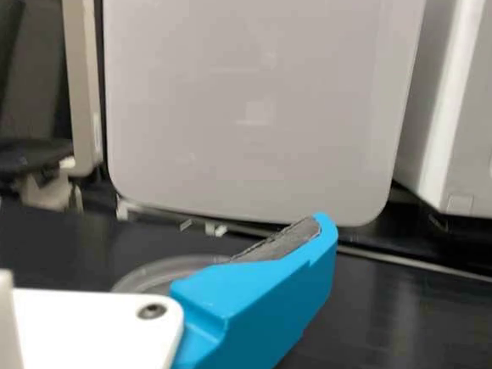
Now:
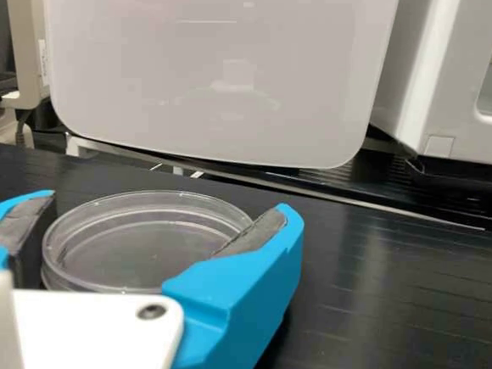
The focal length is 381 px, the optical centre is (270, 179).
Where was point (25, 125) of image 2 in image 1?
[76, 189]
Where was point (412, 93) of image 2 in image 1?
[431, 155]
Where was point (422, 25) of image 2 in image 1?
[435, 95]
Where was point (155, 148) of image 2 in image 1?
[195, 209]
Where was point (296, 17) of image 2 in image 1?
[321, 93]
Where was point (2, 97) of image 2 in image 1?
[60, 163]
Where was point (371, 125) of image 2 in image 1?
[394, 181]
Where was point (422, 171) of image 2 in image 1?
[446, 228]
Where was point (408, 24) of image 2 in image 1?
[423, 92]
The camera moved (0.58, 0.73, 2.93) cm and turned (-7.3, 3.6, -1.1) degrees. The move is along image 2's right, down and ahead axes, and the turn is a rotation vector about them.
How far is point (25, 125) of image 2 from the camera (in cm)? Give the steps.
Same point in image 1: (76, 189)
Lens distortion: small
Corrected for the turn = (76, 189) rotated by (7.3, -3.6, 1.1) degrees = (44, 136)
Disparity in x = 44 − 25 = 19 px
Pixels from centre = 44 − 270 = -226 px
Depth = (focal length × move right − pixels from centre × move ahead) / disparity = (381 × 0.58 − (-226) × 2.93) / 19 = (220.98 − (-662.18)) / 19 = 883.16 / 19 = 46.5 cm
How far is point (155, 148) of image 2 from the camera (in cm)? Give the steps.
Same point in image 1: (195, 209)
Lens distortion: small
Corrected for the turn = (195, 209) rotated by (7.3, -3.6, 1.1) degrees = (170, 159)
Disparity in x = 170 − 155 = 15 px
Pixels from centre = 170 − 270 = -100 px
Depth = (focal length × move right − pixels from centre × move ahead) / disparity = (381 × 0.58 − (-100) × 2.93) / 15 = (220.98 − (-293)) / 15 = 513.98 / 15 = 34.3 cm
